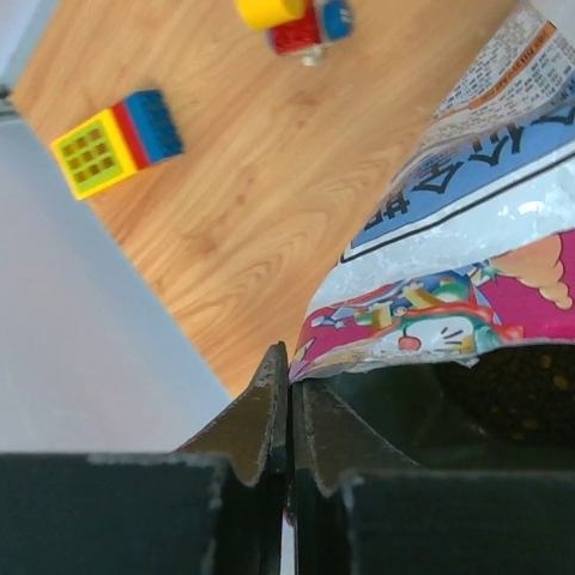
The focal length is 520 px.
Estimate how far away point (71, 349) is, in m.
0.547
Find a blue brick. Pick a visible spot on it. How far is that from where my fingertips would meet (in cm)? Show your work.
Where the fingertips would meet: pixel (290, 353), depth ≈ 14.9 cm
Blue brick: pixel (146, 107), depth ≈ 47.2 cm
Forward = object depth - fingertip depth = 47.2 - 14.9 = 32.3 cm
Right of the fingertips ≈ -13.5 cm
Down from the fingertips ≈ -18.7 cm
Straight-line distance = √(forward² + right² + down²) = √(32.3² + (-13.5)² + (-18.7)²) = 39.7 cm
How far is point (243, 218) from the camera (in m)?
0.503
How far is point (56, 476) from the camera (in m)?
0.033
